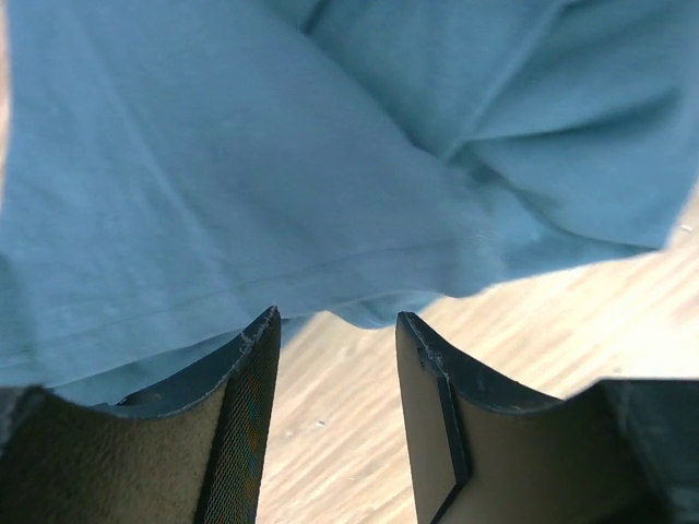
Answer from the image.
Query: how far forward along the tool axis is the slate blue-grey cloth t-shirt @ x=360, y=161 relative to the finger tips
I need it in cm. Just the number.
Result: 6
Query: Verify: TCP axis passes within 5 cm of the slate blue-grey cloth t-shirt. Reply YES or NO.
Result: YES
